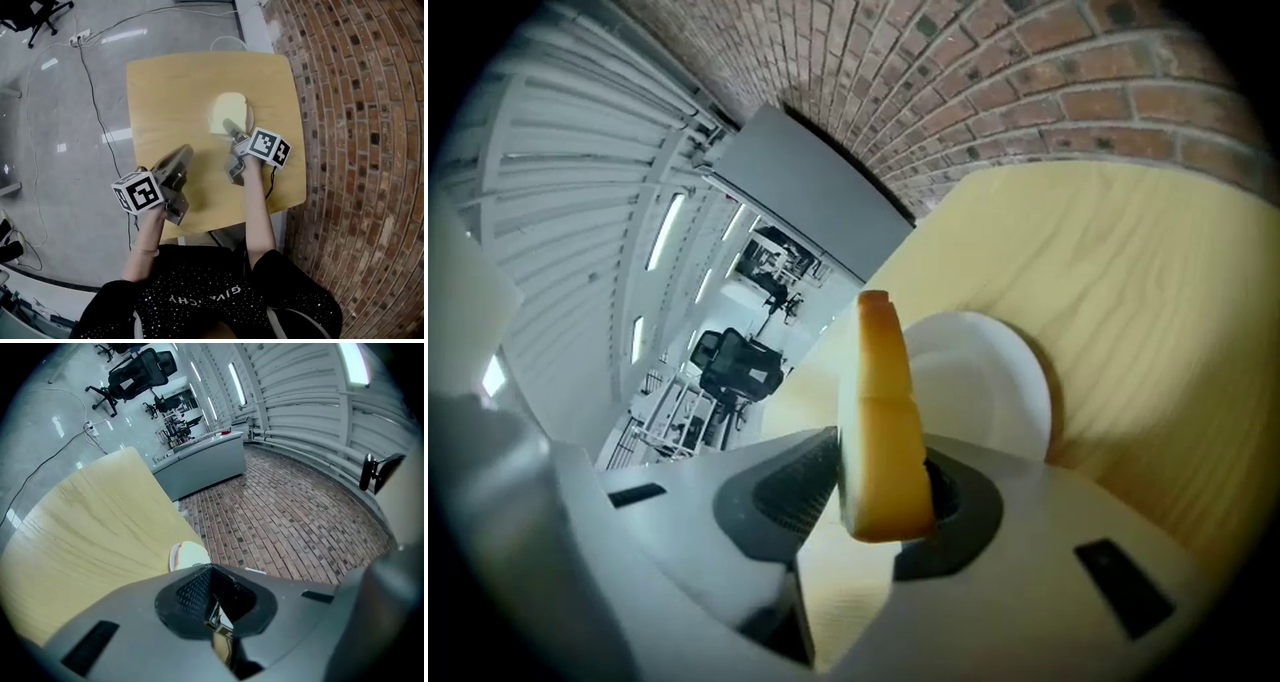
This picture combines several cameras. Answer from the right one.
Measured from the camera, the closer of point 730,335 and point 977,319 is point 977,319.
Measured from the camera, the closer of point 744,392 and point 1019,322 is point 1019,322.
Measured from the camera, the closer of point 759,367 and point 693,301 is point 759,367.
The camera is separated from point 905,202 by 111 cm.
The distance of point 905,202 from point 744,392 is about 214 cm.
